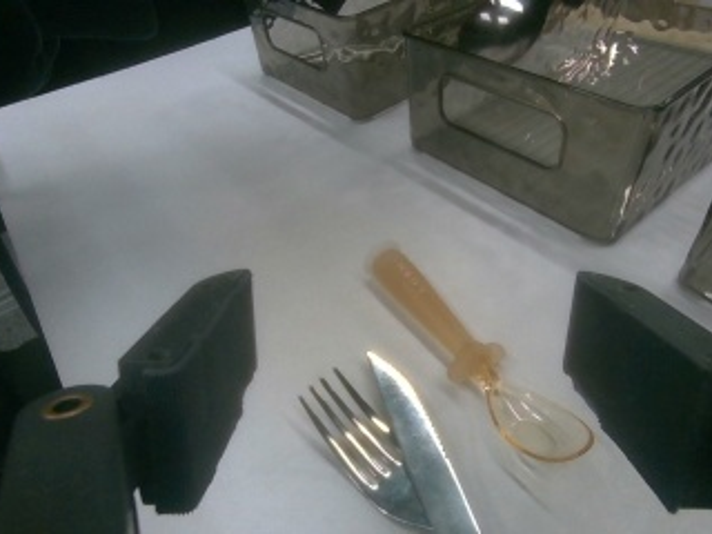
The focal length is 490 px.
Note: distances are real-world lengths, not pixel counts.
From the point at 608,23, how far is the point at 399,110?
0.21 meters

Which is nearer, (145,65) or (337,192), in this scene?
(337,192)

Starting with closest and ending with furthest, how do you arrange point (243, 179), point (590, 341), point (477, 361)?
point (590, 341)
point (477, 361)
point (243, 179)

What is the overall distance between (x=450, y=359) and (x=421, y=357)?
13 mm

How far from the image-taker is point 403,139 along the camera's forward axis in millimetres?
340

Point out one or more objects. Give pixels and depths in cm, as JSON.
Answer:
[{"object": "amber plastic spoon", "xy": [475, 361], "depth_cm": 19.8}, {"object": "serrated knife", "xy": [426, 443], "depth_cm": 17.9}, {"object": "metal fork", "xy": [359, 443], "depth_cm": 18.5}]

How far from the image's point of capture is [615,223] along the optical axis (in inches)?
9.23

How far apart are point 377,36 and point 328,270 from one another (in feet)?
0.58

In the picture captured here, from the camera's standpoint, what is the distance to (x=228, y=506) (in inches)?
6.92

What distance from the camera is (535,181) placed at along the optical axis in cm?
25.5

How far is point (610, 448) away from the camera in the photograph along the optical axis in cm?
17.3

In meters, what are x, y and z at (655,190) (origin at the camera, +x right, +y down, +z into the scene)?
(0.152, -0.039, 0.241)

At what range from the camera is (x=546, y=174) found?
0.25m

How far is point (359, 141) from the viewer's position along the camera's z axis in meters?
0.35

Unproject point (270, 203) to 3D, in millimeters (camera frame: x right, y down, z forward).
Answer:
(-53, -40, 305)

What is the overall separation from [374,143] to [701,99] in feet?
0.63

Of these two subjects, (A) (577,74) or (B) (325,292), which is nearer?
(B) (325,292)

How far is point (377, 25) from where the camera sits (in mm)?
322
